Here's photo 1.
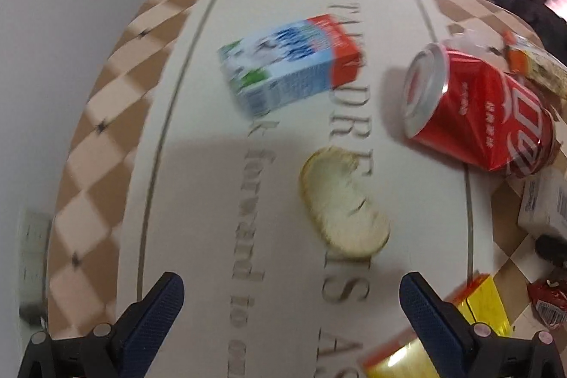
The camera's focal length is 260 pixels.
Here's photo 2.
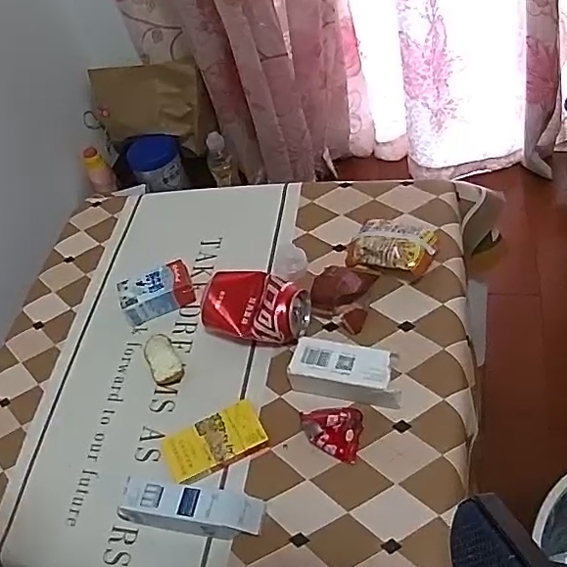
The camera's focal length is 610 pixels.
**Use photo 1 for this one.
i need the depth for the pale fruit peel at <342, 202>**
Somewhere near 155 mm.

